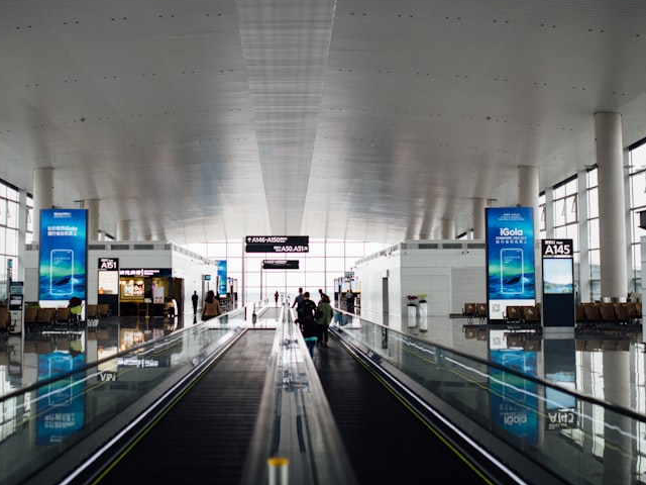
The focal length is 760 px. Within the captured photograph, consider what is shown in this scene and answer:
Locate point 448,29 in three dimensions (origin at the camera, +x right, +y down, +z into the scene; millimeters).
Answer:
(3361, -5698, 20322)

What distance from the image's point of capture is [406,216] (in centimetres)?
6165

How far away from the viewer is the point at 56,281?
25068 mm

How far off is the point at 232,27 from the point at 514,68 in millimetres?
8928

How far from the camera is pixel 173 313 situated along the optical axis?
122 ft

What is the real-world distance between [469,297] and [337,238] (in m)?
39.8

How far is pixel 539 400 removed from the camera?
8512 millimetres

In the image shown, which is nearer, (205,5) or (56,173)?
(205,5)

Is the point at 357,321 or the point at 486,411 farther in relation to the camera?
the point at 357,321

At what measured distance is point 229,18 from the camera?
63.5 feet

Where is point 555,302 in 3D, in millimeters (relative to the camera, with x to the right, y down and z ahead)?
(7118, 1831, 23708)

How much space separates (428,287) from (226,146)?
40.8 feet

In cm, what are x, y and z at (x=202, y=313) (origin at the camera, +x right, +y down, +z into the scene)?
(-680, 400, 4250)

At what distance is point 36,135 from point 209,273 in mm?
30067

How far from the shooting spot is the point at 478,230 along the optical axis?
52249mm

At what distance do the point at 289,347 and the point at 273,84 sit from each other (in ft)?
49.0

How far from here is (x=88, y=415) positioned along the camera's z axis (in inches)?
329

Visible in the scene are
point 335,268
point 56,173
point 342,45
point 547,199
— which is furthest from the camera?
point 335,268

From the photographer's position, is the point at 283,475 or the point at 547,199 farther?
the point at 547,199

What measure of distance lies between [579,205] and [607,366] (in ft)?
106

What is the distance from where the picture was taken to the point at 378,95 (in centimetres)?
2729

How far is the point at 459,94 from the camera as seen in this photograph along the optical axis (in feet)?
87.9

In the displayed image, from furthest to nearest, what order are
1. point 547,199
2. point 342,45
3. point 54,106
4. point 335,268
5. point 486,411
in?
point 335,268
point 547,199
point 54,106
point 342,45
point 486,411
